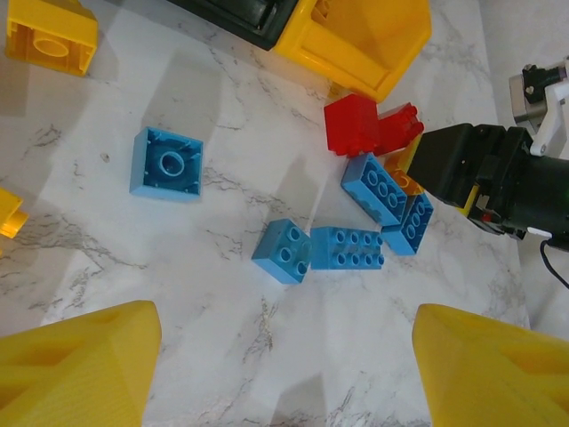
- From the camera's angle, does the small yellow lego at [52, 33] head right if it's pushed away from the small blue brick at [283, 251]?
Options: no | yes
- no
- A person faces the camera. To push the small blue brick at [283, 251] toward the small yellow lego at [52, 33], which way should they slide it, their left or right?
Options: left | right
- right
